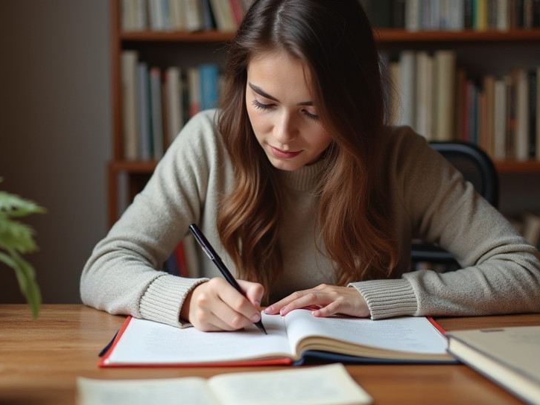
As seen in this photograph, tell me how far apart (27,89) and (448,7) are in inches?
54.5

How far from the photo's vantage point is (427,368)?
0.88 metres

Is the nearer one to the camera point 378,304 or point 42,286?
point 378,304

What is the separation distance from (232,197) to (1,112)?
1.23 metres

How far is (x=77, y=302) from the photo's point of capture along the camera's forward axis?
95.2 inches

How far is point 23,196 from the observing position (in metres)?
2.33

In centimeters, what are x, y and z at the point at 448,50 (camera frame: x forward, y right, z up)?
(241, 61, 52)

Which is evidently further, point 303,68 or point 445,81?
point 445,81

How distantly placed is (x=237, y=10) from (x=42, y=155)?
0.81 metres

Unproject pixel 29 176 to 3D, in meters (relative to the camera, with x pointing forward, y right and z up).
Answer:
(2.32, -0.81, 0.09)

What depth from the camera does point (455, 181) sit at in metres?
1.42

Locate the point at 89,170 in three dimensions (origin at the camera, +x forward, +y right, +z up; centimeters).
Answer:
(235, -61, 11)

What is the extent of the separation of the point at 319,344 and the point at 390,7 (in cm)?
154

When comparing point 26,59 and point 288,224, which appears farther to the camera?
point 26,59

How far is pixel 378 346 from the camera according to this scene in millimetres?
923

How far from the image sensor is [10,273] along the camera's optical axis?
7.61ft

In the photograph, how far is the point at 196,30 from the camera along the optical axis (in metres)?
2.17

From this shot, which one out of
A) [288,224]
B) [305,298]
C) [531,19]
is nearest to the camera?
[305,298]

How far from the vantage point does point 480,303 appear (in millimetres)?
1180

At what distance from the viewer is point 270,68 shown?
120 centimetres

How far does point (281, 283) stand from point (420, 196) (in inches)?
13.2

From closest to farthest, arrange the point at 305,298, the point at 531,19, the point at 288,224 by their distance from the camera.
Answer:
1. the point at 305,298
2. the point at 288,224
3. the point at 531,19

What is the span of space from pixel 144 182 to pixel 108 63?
0.43m
